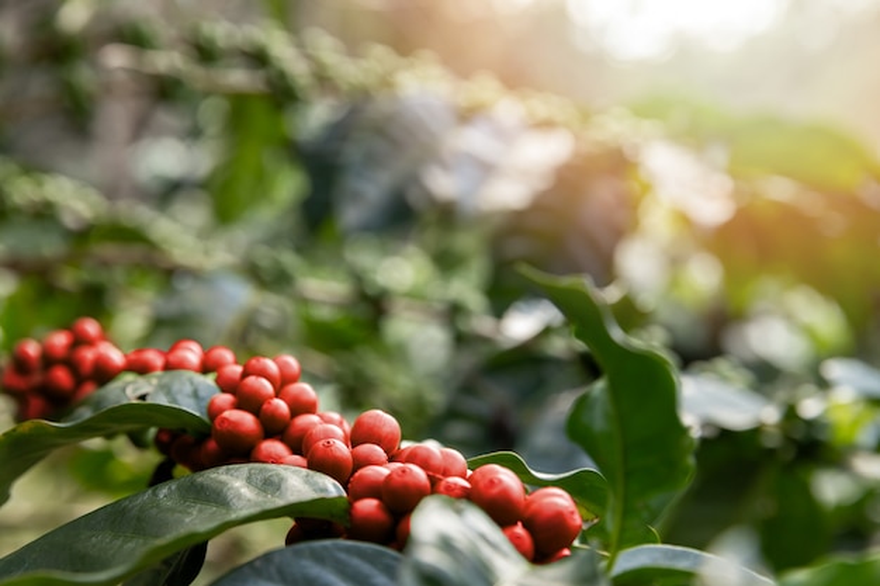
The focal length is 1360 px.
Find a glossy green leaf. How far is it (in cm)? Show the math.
Pixel: (624, 415)
Edges: (582, 280), (655, 538)
Size in the image = sqrt((655 - 582)^2 + (538 - 280)^2) = 268 px
Physical size: about 6.5 cm
Depth = focal length * physical size / size in the image = 1360 * 6.5 / 268 = 33.0 cm
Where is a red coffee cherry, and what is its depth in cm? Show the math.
Pixel: (551, 519)
Edges: (543, 488), (560, 548)
Size in the image = sqrt((560 - 543)^2 + (548 - 488)^2) = 62 px
Physical size: about 1.3 cm
Depth = focal length * physical size / size in the image = 1360 * 1.3 / 62 = 28.5 cm
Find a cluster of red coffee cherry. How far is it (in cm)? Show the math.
Pixel: (297, 440)
Edges: (14, 347), (575, 533)
Size in the image = sqrt((575 - 14)^2 + (533 - 347)^2) = 591 px
Physical size: about 14.4 cm
Depth = focal length * physical size / size in the image = 1360 * 14.4 / 591 = 33.1 cm
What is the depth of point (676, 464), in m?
0.34
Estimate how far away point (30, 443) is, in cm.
34.5
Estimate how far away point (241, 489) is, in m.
0.30
